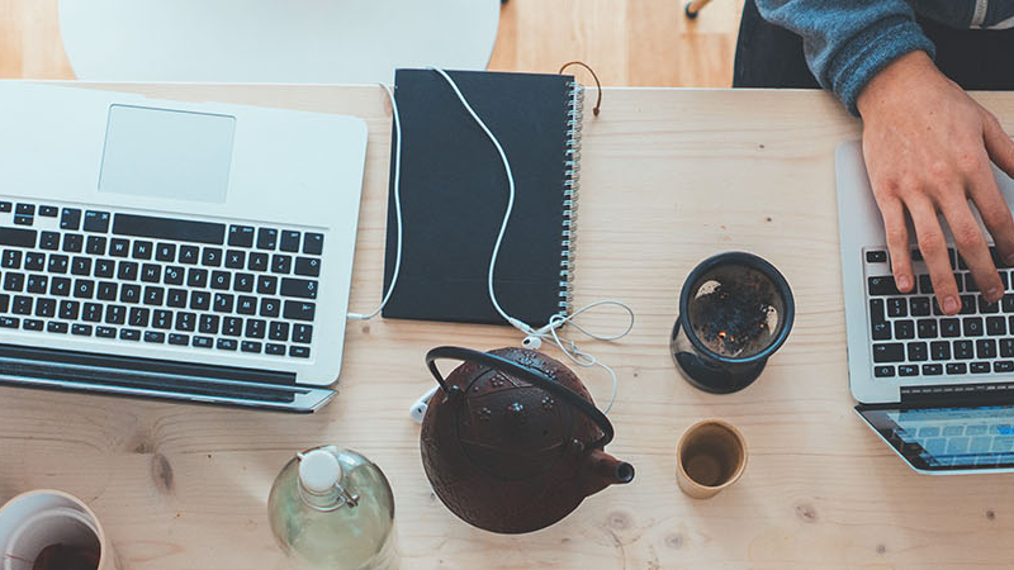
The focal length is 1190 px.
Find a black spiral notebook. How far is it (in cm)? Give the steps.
Location: (481, 193)
Edge pixels: (470, 321), (496, 71)
Size in the image = √((496 - 470)² + (321 - 71)²) = 251 px
Physical size ≈ 19.4 cm
Distance = focal length · physical size / size in the image = 1190 · 19.4 / 251 = 92.0 cm
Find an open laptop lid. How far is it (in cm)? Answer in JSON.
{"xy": [102, 380], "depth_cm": 85.2}
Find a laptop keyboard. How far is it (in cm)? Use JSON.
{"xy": [148, 280], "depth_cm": 88.6}
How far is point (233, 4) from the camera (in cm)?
114.8
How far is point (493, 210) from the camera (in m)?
0.916
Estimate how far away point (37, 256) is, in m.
0.889
